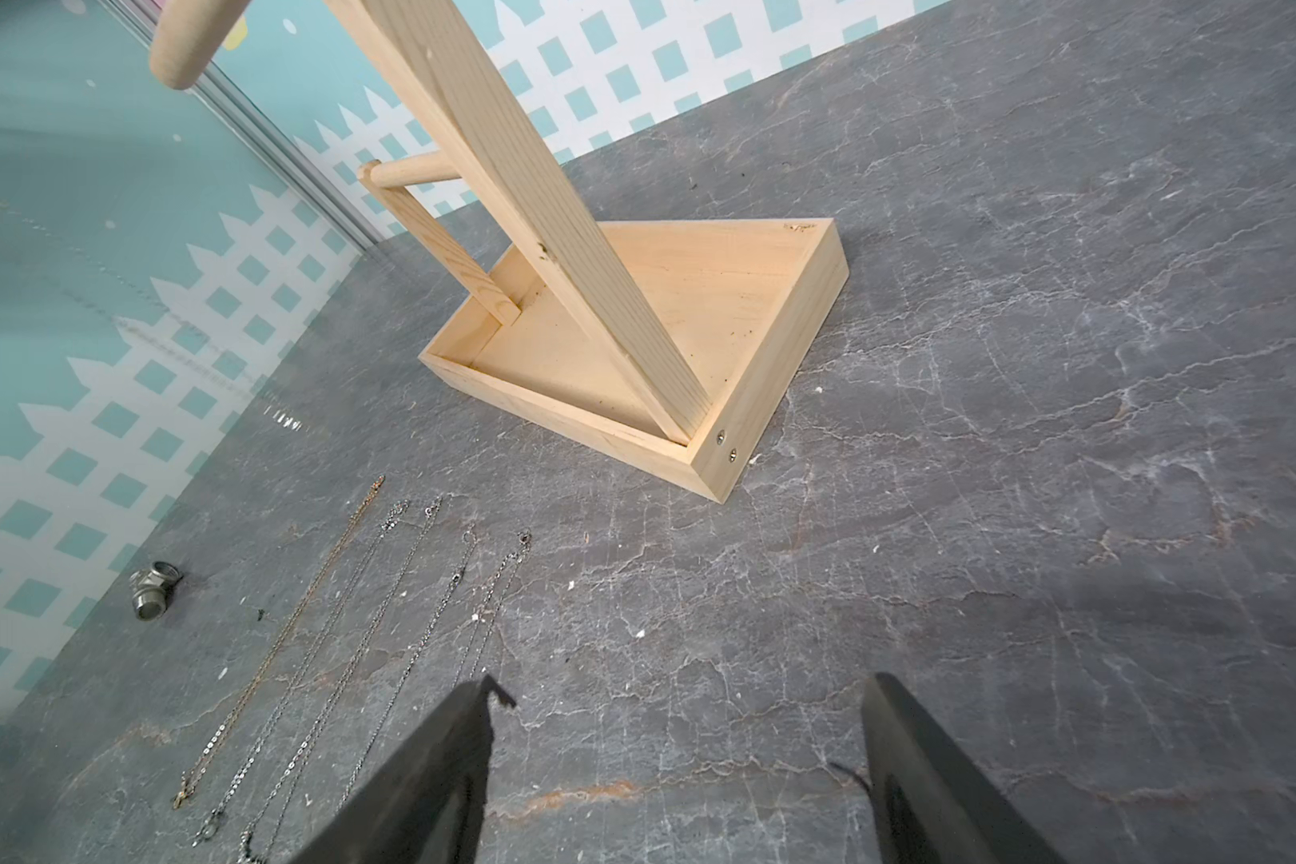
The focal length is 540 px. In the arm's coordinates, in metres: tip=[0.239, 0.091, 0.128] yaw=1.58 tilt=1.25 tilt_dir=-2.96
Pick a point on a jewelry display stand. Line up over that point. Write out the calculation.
Jewelry display stand: pixel (635, 332)
Where the gripper would land: (845, 829)
Gap right in the image ≈ -0.027 m
Gap up in the image ≈ 0.136 m
Image right, in the arm's axes = (cos(yaw), sin(yaw)) = (cos(1.58), sin(1.58)) = (-0.009, 1.000)
Image up, in the arm's axes = (-sin(yaw), cos(yaw)) = (-1.000, -0.009)
Move = gap right × image right + gap up × image up = -0.027 × (-0.009, 1.000) + 0.136 × (-1.000, -0.009) = (-0.136, -0.028) m
Goal = tip + move = (0.239, 0.091) + (-0.136, -0.028) = (0.103, 0.063) m
Distance to move = √((-0.136)² + (-0.028)²) = 0.139 m
Already lined up (within 0.02 m)? 0.139 ≥ 0.02, so no
